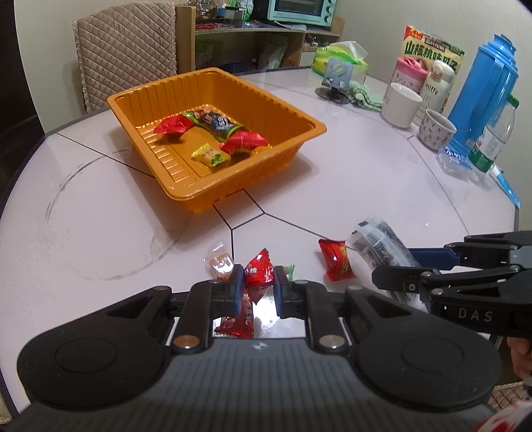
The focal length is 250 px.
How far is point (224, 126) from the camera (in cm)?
36.0
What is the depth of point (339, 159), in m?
0.377
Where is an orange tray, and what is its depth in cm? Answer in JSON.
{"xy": [139, 108], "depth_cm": 35.5}
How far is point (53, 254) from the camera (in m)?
0.214
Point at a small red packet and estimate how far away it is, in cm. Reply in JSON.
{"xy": [180, 123], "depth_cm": 33.5}
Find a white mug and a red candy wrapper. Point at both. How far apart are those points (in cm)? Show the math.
White mug: at (401, 104), depth ≈ 44.4 cm
Red candy wrapper: at (335, 252), depth ≈ 24.0 cm
Difference across the image ≈ 36.2 cm
Depth difference = 44.4 - 24.0 = 20.4 cm
Total distance = √(difference across the image² + depth difference²) = √(36.2² + 20.4²) = 41.6 cm
